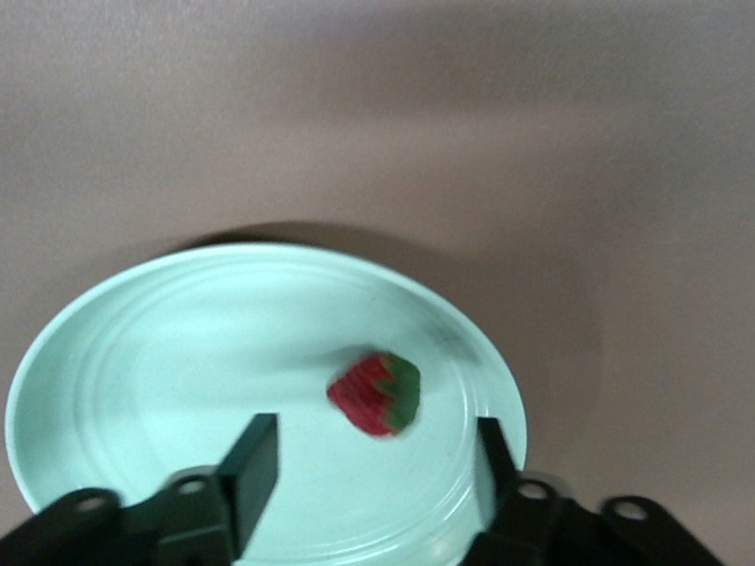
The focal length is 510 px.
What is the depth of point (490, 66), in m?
0.167
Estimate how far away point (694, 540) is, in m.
0.098
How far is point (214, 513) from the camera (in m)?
0.102
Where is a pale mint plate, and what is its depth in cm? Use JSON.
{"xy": [137, 385], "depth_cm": 20.7}
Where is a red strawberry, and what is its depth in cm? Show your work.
Position in the image: (375, 392)
Opposite edges: (351, 421), (412, 364)
Span in pixels = √((412 - 351)² + (421 - 364)²) = 83 px
Actual span ≈ 3.1 cm
Distance = focal length × actual span / span in pixels = 510 × 3.1 / 83 = 19.0 cm
